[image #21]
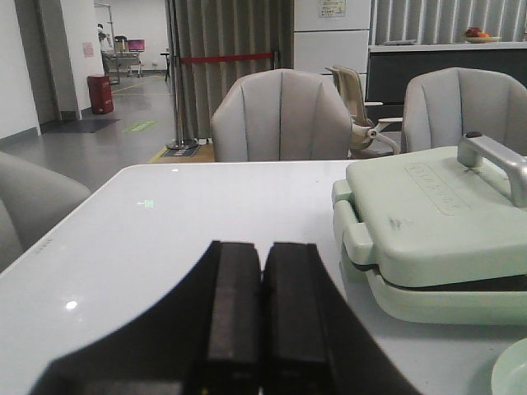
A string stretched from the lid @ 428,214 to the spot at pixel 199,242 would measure 31 cm.
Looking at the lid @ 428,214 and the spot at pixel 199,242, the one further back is the spot at pixel 199,242.
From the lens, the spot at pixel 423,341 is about 38 cm away.
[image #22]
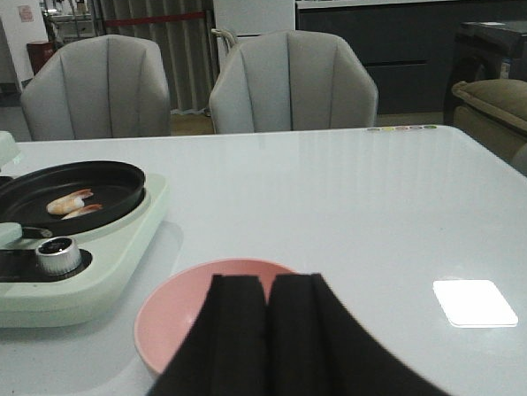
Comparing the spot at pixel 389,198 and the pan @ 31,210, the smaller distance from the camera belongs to the pan @ 31,210.
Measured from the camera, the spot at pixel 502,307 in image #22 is 37 cm away.
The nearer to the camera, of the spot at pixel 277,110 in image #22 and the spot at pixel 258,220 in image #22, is the spot at pixel 258,220 in image #22.
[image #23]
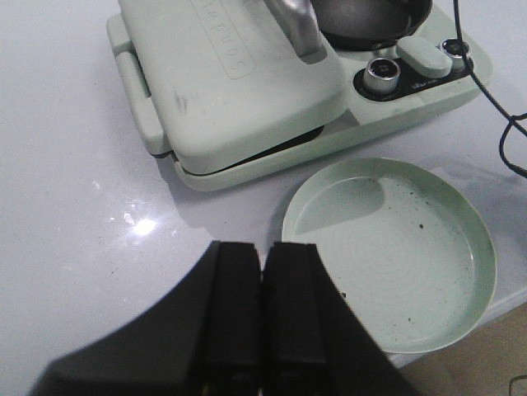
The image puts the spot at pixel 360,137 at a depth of 40 cm.
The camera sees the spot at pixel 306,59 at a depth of 35 cm.
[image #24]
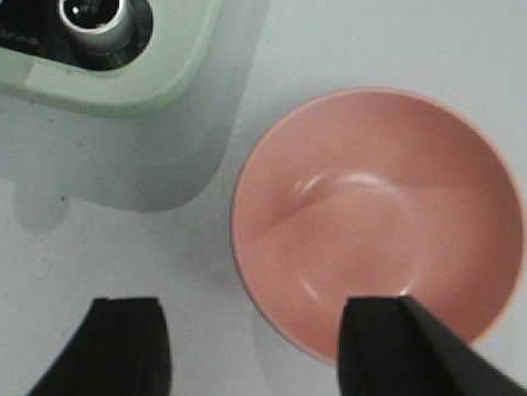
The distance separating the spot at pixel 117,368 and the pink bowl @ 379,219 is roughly 25 cm.
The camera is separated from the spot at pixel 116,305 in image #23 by 35 cm.
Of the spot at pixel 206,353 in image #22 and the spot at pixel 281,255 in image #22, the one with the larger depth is the spot at pixel 281,255 in image #22.
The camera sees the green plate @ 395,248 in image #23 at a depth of 38 cm.
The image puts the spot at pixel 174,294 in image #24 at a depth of 32 cm.
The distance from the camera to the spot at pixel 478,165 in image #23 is 43 cm.
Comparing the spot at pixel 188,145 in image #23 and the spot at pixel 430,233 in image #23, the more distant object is the spot at pixel 430,233 in image #23.
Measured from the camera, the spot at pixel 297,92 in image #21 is 128 cm away.
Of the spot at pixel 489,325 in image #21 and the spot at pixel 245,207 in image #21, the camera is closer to the spot at pixel 489,325 in image #21.
